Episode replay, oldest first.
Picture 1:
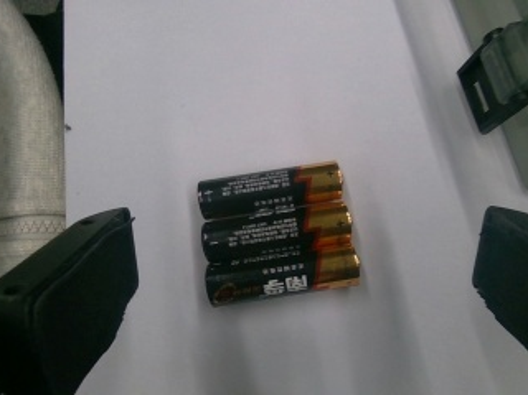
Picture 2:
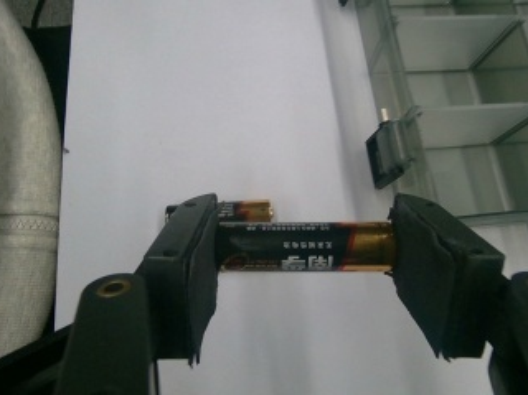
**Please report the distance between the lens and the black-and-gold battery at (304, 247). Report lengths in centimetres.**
8.4 cm, roughly.

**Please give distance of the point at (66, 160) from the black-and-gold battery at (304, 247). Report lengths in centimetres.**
I'd say 15.3 cm.

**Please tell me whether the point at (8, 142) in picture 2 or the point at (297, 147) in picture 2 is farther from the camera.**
I think the point at (8, 142) in picture 2.

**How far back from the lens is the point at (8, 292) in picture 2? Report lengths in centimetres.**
Depth: 19.8 cm.

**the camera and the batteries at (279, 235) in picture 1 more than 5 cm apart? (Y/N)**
Y

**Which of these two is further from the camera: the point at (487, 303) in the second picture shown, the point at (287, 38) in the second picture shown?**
The point at (287, 38) in the second picture shown lies farther out.

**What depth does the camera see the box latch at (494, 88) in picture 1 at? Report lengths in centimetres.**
Looks like 11.5 cm.

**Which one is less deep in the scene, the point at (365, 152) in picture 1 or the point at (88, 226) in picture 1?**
the point at (88, 226) in picture 1

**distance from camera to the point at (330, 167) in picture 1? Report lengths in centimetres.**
12.2 cm from the camera.

